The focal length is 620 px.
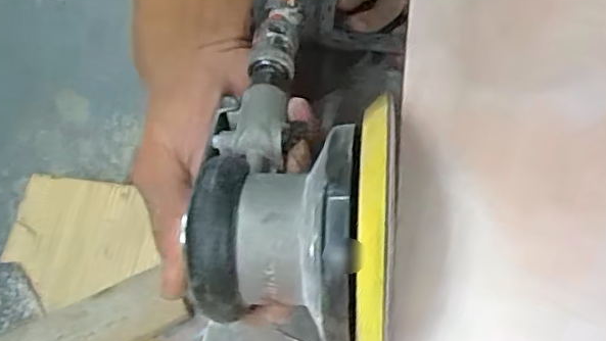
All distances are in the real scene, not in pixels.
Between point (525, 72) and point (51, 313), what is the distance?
307 millimetres

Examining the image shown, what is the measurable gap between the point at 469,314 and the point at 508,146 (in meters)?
0.076

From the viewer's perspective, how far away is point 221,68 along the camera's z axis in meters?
0.324

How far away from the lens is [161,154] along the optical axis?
28.6cm

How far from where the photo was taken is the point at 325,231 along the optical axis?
0.729 ft

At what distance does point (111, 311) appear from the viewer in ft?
1.227

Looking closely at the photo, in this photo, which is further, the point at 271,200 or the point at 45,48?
the point at 45,48

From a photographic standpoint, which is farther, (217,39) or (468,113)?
(217,39)

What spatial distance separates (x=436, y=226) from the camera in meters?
0.252

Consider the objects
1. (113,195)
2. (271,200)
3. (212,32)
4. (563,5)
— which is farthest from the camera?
(113,195)

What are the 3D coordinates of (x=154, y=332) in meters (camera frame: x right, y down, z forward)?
(-0.090, 0.099, 0.377)

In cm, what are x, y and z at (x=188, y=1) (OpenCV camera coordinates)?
(-5.8, -8.7, 33.0)

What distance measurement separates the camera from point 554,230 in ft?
0.819

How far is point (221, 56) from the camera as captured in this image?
32.7 centimetres

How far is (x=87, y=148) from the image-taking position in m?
0.495

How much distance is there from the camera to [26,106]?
0.512 metres

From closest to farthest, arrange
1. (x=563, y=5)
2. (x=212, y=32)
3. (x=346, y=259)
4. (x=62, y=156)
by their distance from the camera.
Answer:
(x=346, y=259) < (x=563, y=5) < (x=212, y=32) < (x=62, y=156)

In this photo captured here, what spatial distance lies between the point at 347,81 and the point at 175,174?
23.2 cm

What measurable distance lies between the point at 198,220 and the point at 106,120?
0.293 m

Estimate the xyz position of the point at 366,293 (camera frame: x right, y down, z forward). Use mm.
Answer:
(22, 43, 211)

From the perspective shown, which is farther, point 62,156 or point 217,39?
point 62,156

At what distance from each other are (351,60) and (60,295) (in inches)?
10.49

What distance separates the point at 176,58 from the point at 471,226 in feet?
0.567
